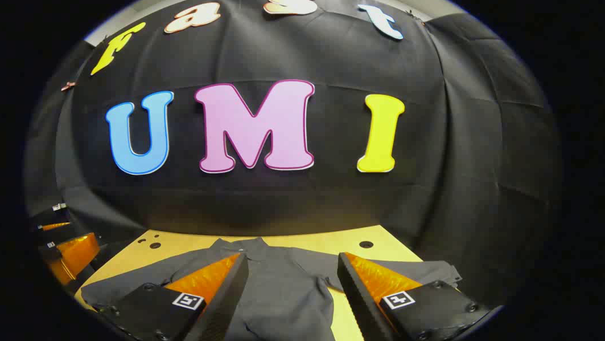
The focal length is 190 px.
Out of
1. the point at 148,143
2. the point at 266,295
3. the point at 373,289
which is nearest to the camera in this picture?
the point at 373,289

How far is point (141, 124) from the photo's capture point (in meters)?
0.441

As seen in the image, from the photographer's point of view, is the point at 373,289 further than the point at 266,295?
No

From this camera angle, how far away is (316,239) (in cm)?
68.5

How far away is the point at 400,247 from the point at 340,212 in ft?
1.015

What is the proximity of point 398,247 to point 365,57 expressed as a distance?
824mm

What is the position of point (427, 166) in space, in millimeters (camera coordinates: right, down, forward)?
(599, -30, 727)

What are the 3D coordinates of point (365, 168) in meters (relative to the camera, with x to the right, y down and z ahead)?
(0.240, -0.010, 0.663)

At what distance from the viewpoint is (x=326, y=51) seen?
0.499m

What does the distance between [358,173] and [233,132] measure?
47.8 cm

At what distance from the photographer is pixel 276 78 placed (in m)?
0.508

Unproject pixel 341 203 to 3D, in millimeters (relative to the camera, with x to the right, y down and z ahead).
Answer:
(158, 146, 704)

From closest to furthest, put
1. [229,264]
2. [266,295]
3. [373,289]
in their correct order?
[373,289], [229,264], [266,295]

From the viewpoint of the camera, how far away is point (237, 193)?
0.616m

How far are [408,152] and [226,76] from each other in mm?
768

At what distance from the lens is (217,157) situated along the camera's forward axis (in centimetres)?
55.2

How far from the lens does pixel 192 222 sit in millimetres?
620

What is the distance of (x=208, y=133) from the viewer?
521mm

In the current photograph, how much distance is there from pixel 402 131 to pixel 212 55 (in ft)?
2.566

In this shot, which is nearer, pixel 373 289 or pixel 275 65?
pixel 373 289

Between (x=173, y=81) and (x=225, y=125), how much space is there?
30.2 centimetres

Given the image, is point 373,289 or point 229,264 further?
point 229,264

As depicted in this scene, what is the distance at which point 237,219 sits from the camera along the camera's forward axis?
2.129 feet
